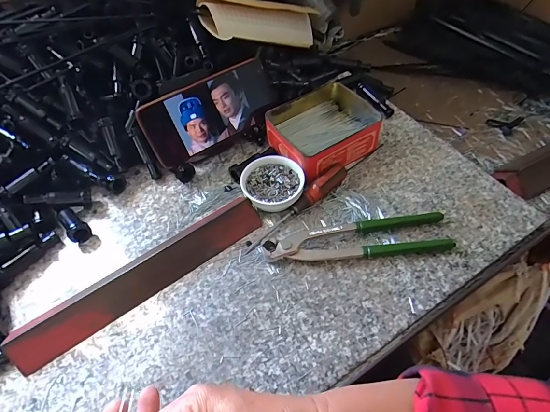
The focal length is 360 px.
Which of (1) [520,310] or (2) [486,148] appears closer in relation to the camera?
(2) [486,148]

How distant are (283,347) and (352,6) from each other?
55.9cm

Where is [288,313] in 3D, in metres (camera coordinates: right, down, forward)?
(0.013, 0.104, 0.349)

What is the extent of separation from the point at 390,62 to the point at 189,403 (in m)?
0.626

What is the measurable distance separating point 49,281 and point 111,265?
0.064m

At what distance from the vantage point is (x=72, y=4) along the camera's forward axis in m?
0.476

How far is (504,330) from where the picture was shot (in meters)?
0.783

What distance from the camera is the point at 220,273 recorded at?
380 millimetres

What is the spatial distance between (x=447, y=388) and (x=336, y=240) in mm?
178

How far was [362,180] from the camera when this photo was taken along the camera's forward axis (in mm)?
444

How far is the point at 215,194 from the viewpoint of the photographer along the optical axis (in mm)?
443

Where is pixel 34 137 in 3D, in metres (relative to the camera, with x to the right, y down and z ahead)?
(-0.286, -0.082, 0.436)

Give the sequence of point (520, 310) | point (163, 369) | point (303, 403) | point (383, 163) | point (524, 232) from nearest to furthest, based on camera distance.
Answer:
point (303, 403) → point (163, 369) → point (524, 232) → point (383, 163) → point (520, 310)

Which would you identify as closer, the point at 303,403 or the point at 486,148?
the point at 303,403

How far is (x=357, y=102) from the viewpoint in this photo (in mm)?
476

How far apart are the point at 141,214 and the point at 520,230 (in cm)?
43.0

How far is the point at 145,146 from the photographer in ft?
1.481

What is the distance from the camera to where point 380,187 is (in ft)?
1.432

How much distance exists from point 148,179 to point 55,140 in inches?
4.59

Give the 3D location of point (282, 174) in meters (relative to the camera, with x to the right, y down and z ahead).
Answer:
(0.009, -0.037, 0.431)

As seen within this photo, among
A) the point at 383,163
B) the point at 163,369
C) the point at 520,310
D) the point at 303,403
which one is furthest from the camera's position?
the point at 520,310

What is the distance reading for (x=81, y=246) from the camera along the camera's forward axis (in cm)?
41.3

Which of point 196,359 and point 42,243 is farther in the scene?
point 42,243
